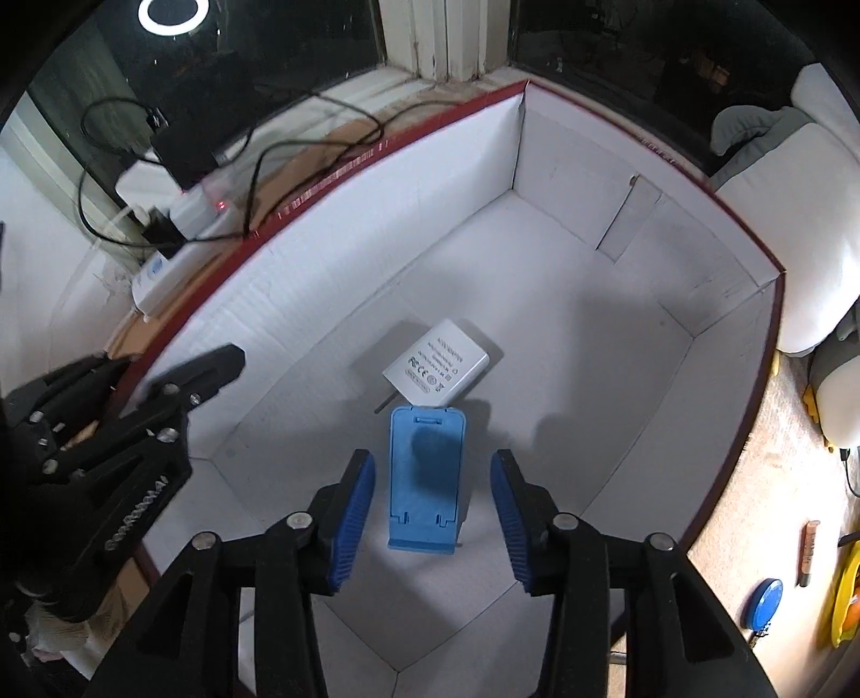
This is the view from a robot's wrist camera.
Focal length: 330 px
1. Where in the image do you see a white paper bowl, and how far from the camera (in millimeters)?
not found
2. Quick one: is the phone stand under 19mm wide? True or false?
false
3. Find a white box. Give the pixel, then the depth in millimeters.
x=591, y=300, 197mm
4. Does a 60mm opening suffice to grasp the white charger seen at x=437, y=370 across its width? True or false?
true
